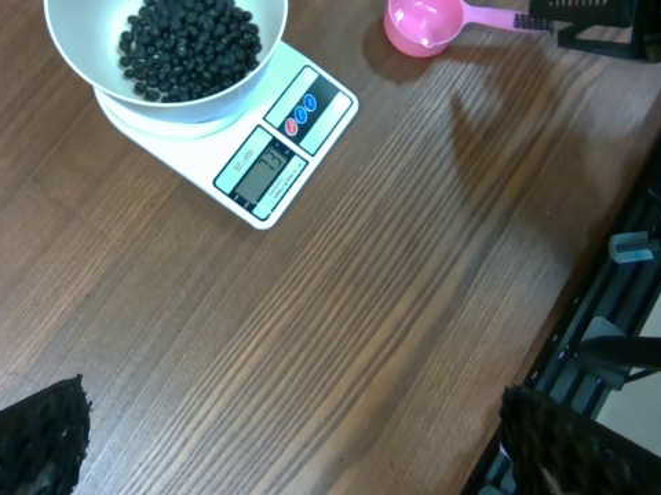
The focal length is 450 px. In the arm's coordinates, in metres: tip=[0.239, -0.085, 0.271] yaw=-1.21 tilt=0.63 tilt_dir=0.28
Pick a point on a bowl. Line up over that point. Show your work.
Bowl: at (86, 21)
Where the gripper would land: (283, 345)
Gap right in the picture ≈ -0.154 m
Gap up in the picture ≈ 0.242 m
Picture right, in the arm's axes = (cos(yaw), sin(yaw)) = (cos(-1.21), sin(-1.21)) = (0.353, -0.936)
Picture up, in the arm's axes = (-sin(yaw), cos(yaw)) = (0.936, 0.353)
Move = gap right × picture right + gap up × picture up = -0.154 × (0.353, -0.936) + 0.242 × (0.936, 0.353) = (0.172, 0.230) m
Goal = tip + move = (0.239, -0.085) + (0.172, 0.230) = (0.411, 0.145) m
Length of the move = √(0.172² + 0.230²) = 0.287 m
Already lined up (within 0.02 m)? 0.287 ≥ 0.02, so no
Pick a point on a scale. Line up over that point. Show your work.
Scale: at (247, 156)
Where the gripper would land: (283, 345)
Gap right in the picture ≈ -0.033 m
Gap up in the picture ≈ 0.158 m
Picture right, in the arm's axes = (cos(yaw), sin(yaw)) = (cos(-1.21), sin(-1.21)) = (0.353, -0.936)
Picture up, in the arm's axes = (-sin(yaw), cos(yaw)) = (0.936, 0.353)
Move = gap right × picture right + gap up × picture up = -0.033 × (0.353, -0.936) + 0.158 × (0.936, 0.353) = (0.136, 0.087) m
Goal = tip + move = (0.239, -0.085) + (0.136, 0.087) = (0.375, 0.002) m
Length of the move = √(0.136² + 0.087²) = 0.161 m
Already lined up (within 0.02 m)? 0.161 ≥ 0.02, so no
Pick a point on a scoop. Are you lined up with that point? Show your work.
Scoop: at (424, 22)
Where the gripper would land: (283, 345)
Gap right in the picture ≈ 0.128 m
Gap up in the picture ≈ 0.299 m
Picture right, in the arm's axes = (cos(yaw), sin(yaw)) = (cos(-1.21), sin(-1.21)) = (0.353, -0.936)
Picture up, in the arm's axes = (-sin(yaw), cos(yaw)) = (0.936, 0.353)
Move = gap right × picture right + gap up × picture up = 0.128 × (0.353, -0.936) + 0.299 × (0.936, 0.353) = (0.325, -0.014) m
Goal = tip + move = (0.239, -0.085) + (0.325, -0.014) = (0.564, -0.099) m
Length of the move = √(0.325² + (-0.014)²) = 0.325 m
Lined up (within 0.02 m)? 0.325 ≥ 0.02, so no
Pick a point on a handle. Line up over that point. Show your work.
Handle: at (501, 22)
Where the gripper would land: (283, 345)
Gap right in the picture ≈ 0.200 m
Gap up in the picture ≈ 0.299 m
Picture right, in the arm's axes = (cos(yaw), sin(yaw)) = (cos(-1.21), sin(-1.21)) = (0.353, -0.936)
Picture up, in the arm's axes = (-sin(yaw), cos(yaw)) = (0.936, 0.353)
Move = gap right × picture right + gap up × picture up = 0.200 × (0.353, -0.936) + 0.299 × (0.936, 0.353) = (0.350, -0.082) m
Goal = tip + move = (0.239, -0.085) + (0.350, -0.082) = (0.589, -0.167) m
Length of the move = √(0.350² + (-0.082)²) = 0.359 m
Already lined up (within 0.02 m)? 0.359 ≥ 0.02, so no
